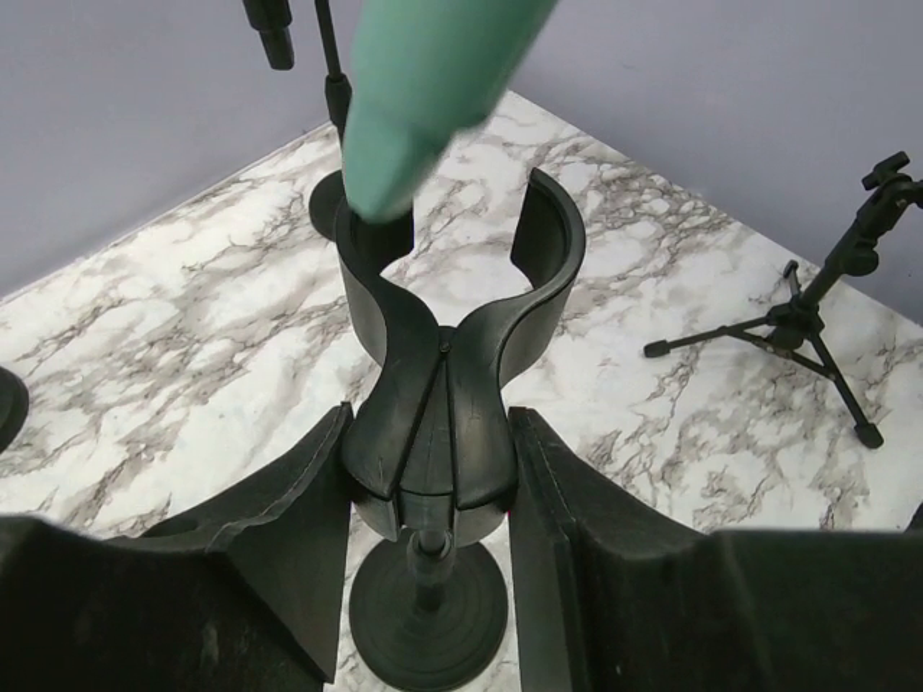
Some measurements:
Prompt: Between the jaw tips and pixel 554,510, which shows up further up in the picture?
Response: the jaw tips

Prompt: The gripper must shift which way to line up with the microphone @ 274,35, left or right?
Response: left

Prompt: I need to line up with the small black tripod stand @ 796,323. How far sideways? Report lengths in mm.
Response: right 276 millimetres

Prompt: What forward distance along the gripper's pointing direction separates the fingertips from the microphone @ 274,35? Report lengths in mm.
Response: 368 millimetres

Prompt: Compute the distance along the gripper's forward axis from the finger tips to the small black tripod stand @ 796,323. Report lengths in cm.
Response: 22.9 centimetres

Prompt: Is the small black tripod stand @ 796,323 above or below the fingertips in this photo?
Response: above

